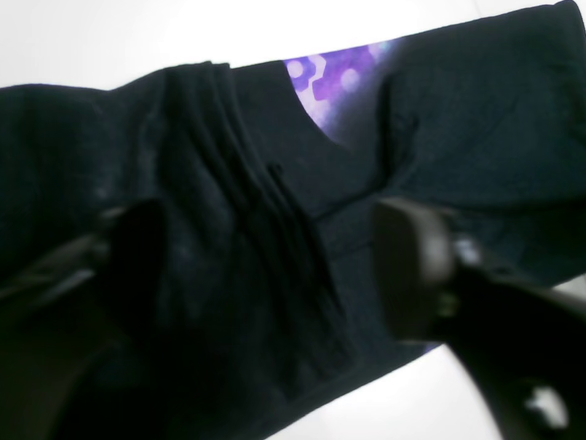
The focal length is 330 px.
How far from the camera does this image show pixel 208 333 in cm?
15.7

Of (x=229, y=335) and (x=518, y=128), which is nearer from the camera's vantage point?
(x=229, y=335)

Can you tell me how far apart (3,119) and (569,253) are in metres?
0.325

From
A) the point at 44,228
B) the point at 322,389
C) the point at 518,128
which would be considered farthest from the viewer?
the point at 518,128

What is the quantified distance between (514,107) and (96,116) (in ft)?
0.857

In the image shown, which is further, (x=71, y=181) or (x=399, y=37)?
(x=399, y=37)

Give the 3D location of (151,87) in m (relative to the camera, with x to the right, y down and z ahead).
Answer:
(-0.066, -0.062, 0.152)

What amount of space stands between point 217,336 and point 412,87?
0.183 meters

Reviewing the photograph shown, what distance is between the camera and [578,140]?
250 mm

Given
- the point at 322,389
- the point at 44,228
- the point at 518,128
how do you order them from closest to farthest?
1. the point at 44,228
2. the point at 322,389
3. the point at 518,128

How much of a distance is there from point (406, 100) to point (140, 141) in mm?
155

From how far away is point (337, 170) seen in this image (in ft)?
0.622

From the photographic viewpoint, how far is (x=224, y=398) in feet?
0.505

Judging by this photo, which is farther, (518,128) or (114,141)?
(518,128)

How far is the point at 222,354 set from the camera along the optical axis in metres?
0.156

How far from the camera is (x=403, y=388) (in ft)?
0.590

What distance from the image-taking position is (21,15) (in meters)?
0.145

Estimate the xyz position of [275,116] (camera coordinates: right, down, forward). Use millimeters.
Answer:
(-10, -57, 183)

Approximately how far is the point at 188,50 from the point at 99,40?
1.64 inches

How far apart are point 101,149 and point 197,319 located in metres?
0.086

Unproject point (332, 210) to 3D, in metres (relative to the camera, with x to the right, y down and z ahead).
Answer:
(0.021, -0.005, 0.181)

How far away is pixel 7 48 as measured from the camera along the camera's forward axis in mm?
141

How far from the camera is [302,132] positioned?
7.35 inches
